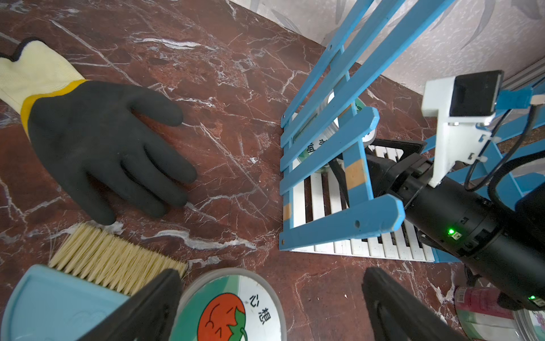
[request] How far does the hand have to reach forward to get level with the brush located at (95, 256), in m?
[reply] approximately 0.060 metres
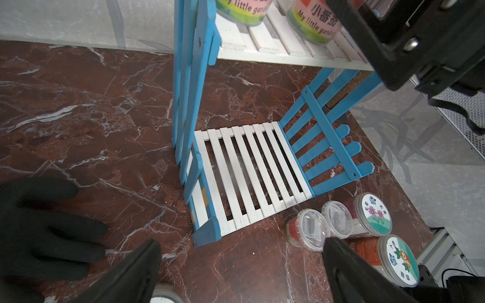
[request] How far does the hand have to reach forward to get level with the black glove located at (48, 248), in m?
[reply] approximately 0.080 metres
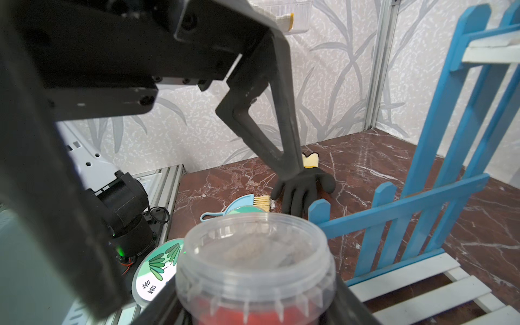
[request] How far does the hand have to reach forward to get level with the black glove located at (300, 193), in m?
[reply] approximately 0.271 metres
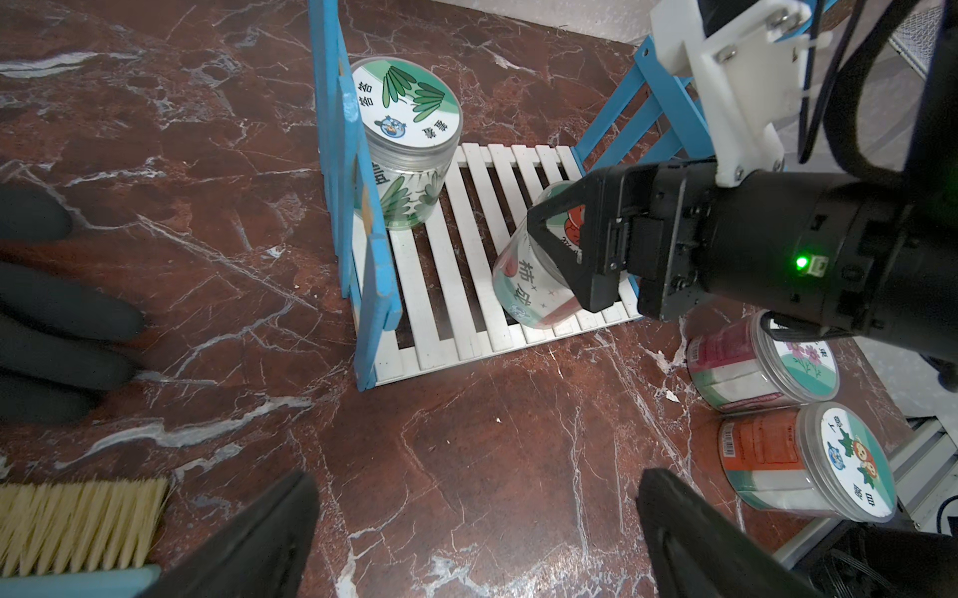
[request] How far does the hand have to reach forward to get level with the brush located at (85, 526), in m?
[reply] approximately 0.042 metres
